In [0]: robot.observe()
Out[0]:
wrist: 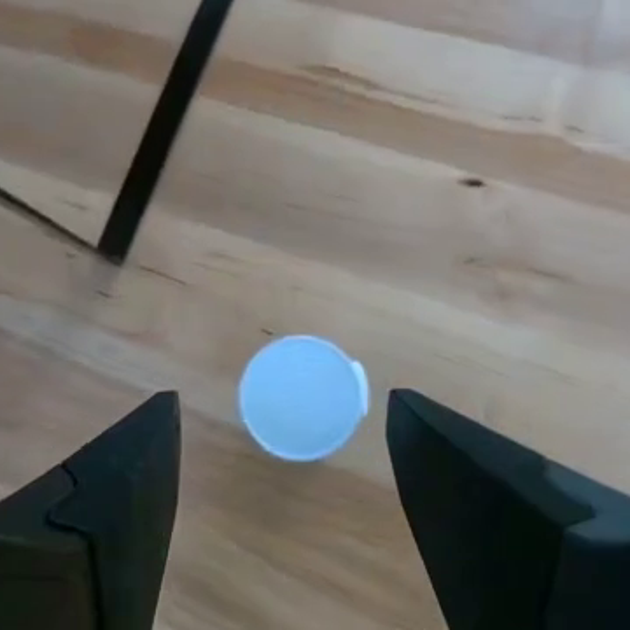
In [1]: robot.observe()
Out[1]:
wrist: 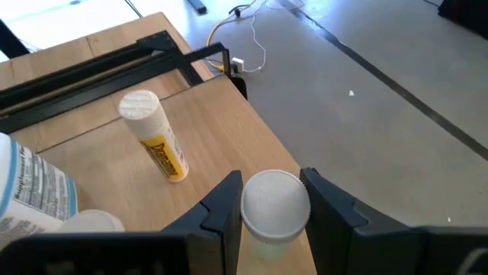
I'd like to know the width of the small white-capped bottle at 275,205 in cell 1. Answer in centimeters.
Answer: 2.5 centimeters
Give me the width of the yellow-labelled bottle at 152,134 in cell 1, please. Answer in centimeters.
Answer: 1.7 centimeters
